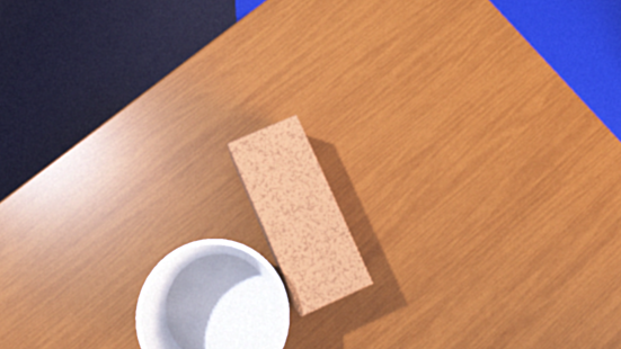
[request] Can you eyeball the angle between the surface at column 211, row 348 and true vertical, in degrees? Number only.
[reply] 90
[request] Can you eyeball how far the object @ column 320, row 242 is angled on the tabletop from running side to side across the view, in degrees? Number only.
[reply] 66
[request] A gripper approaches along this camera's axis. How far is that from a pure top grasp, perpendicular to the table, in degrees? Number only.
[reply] 10
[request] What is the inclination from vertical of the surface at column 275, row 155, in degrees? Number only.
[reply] 90
